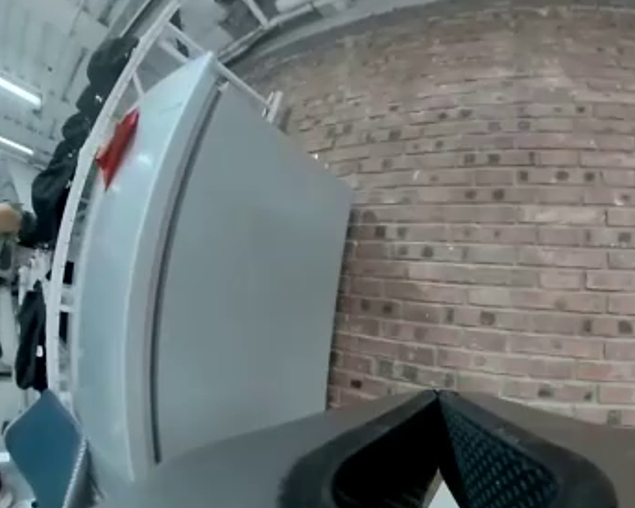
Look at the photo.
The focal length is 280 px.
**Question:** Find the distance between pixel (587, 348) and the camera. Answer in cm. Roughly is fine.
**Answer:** 41

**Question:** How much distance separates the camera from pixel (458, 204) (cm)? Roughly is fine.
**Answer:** 69

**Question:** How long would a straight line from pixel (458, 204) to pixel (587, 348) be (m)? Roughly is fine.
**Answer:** 0.51

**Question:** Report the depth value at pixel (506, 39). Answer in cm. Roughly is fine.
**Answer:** 69

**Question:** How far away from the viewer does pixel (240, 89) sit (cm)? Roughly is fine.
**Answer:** 110

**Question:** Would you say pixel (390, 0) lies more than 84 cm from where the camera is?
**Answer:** Yes.

